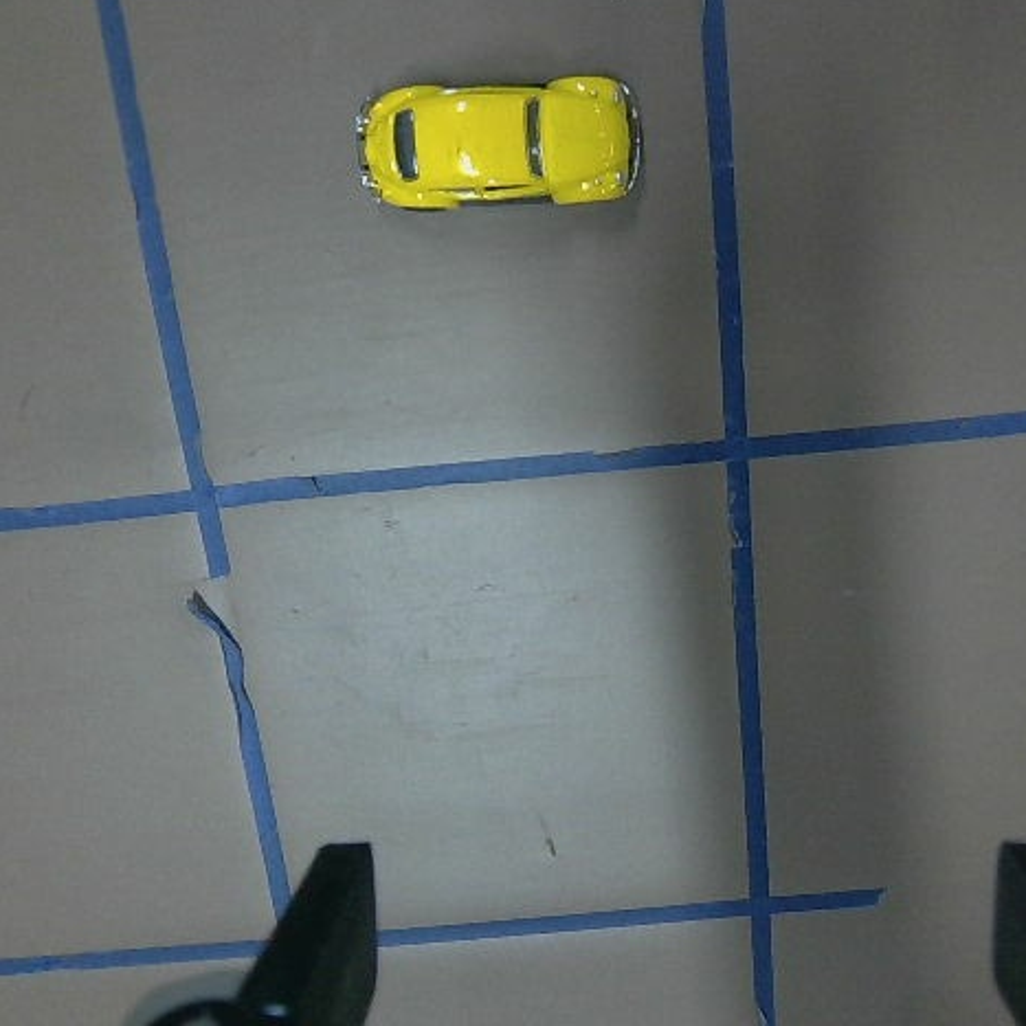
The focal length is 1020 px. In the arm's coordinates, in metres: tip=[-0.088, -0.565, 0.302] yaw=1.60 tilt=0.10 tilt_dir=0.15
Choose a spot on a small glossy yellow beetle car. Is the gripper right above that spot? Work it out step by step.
Small glossy yellow beetle car: at (440, 148)
Where the gripper would land: (621, 484)
Gap right in the picture ~ -0.069 m
Gap up in the picture ~ 0.142 m
Picture right, in the arm's axes = (cos(yaw), sin(yaw)) = (cos(1.60), sin(1.60)) = (-0.029, 1.000)
Picture up, in the arm's axes = (-sin(yaw), cos(yaw)) = (-1.000, -0.029)
Move = gap right * picture right + gap up * picture up = -0.069 * (-0.029, 1.000) + 0.142 * (-1.000, -0.029) = (-0.140, -0.073) m
Goal = tip + move = (-0.088, -0.565) + (-0.140, -0.073) = (-0.228, -0.638) m
Length of the move = sqrt((-0.140)**2 + (-0.073)**2) = 0.158 m
Lined up (within 0.02 m)? 0.158 >= 0.02, so no
